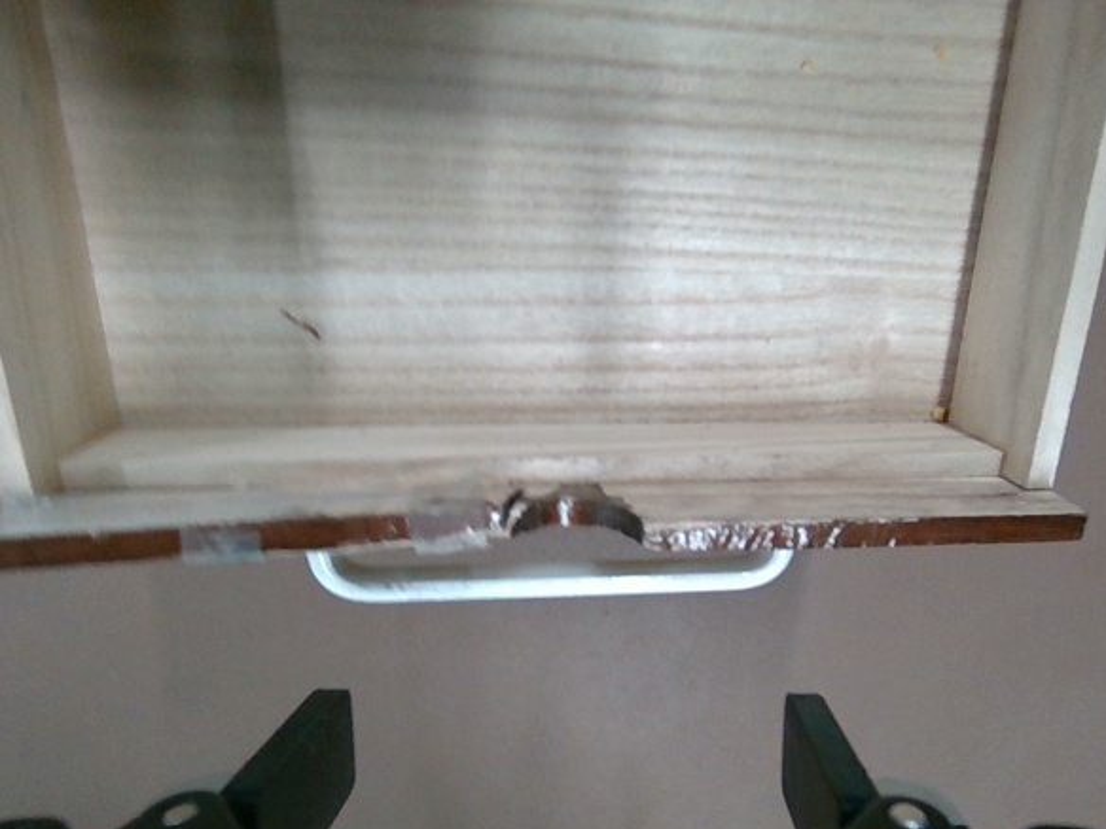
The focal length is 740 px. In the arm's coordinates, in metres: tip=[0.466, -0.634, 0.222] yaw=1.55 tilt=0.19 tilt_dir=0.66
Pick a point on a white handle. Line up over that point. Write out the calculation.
White handle: at (355, 582)
Spot straight below the gripper: (549, 583)
Gap right in the picture ≈ -0.063 m
Gap up in the picture ≈ 0.007 m
Picture right, in the arm's axes = (cos(yaw), sin(yaw)) = (cos(1.55), sin(1.55)) = (0.021, 1.000)
Picture up, in the arm's axes = (-sin(yaw), cos(yaw)) = (-1.000, 0.021)
Move = gap right × picture right + gap up × picture up = -0.063 × (0.021, 1.000) + 0.007 × (-1.000, 0.021) = (-0.008, -0.063) m
Target = tip + move = (0.466, -0.634) + (-0.008, -0.063) = (0.458, -0.697) m
Distance to move = √((-0.008)² + (-0.063)²) = 0.064 m
Lined up already (within 0.02 m)? 0.064 ≥ 0.02, so no
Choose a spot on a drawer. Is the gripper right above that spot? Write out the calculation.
Drawer: at (705, 275)
Spot straight below the gripper: (549, 583)
Gap right in the picture ≈ 0.060 m
Gap up in the picture ≈ 0.101 m
Picture right, in the arm's axes = (cos(yaw), sin(yaw)) = (cos(1.55), sin(1.55)) = (0.021, 1.000)
Picture up, in the arm's axes = (-sin(yaw), cos(yaw)) = (-1.000, 0.021)
Move = gap right × picture right + gap up × picture up = 0.060 × (0.021, 1.000) + 0.101 × (-1.000, 0.021) = (-0.100, 0.062) m
Target = tip + move = (0.466, -0.634) + (-0.100, 0.062) = (0.366, -0.572) m
Distance to move = √((-0.100)² + 0.062²) = 0.118 m
Lined up (within 0.02 m)? 0.118 ≥ 0.02, so no
